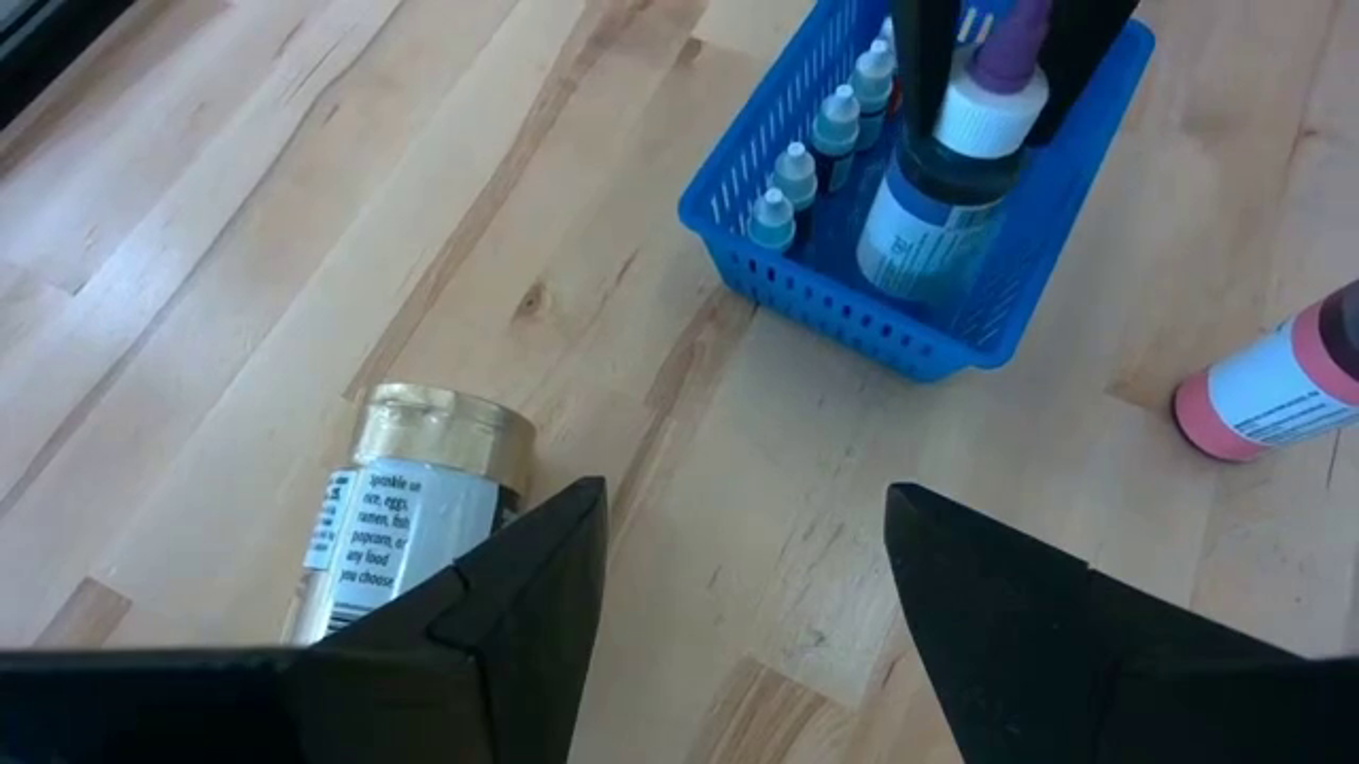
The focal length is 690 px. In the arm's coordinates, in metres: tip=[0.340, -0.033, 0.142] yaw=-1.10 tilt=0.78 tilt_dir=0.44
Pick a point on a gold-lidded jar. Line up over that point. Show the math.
Gold-lidded jar: pixel (415, 521)
Spot straight below the gripper: (706, 613)
Gap right in the picture ≈ -0.084 m
Gap up in the picture ≈ 0.018 m
Picture right, in the arm's axes = (cos(yaw), sin(yaw)) = (cos(-1.10), sin(-1.10)) = (0.454, -0.891)
Picture up, in the arm's axes = (-sin(yaw), cos(yaw)) = (0.891, 0.454)
Move = gap right × picture right + gap up × picture up = -0.084 × (0.454, -0.891) + 0.018 × (0.891, 0.454) = (-0.022, 0.083) m
Target = tip + move = (0.340, -0.033) + (-0.022, 0.083) = (0.318, 0.050) m
Length of the move = √((-0.022)² + 0.083²) = 0.086 m
Already lined up (within 0.02 m)? 0.086 ≥ 0.02, so no
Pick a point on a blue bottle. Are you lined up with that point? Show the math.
Blue bottle: pixel (916, 213)
Spot straight below the gripper: (706, 613)
Gap right in the picture ≈ 0.058 m
Gap up in the picture ≈ 0.099 m
Picture right, in the arm's axes = (cos(yaw), sin(yaw)) = (cos(-1.10), sin(-1.10)) = (0.454, -0.891)
Picture up, in the arm's axes = (-sin(yaw), cos(yaw)) = (0.891, 0.454)
Move = gap right × picture right + gap up × picture up = 0.058 × (0.454, -0.891) + 0.099 × (0.891, 0.454) = (0.115, -0.007) m
Target = tip + move = (0.340, -0.033) + (0.115, -0.007) = (0.455, -0.040) m
Length of the move = √(0.115² + (-0.007)²) = 0.115 m
Lined up (within 0.02 m)? 0.115 ≥ 0.02, so no
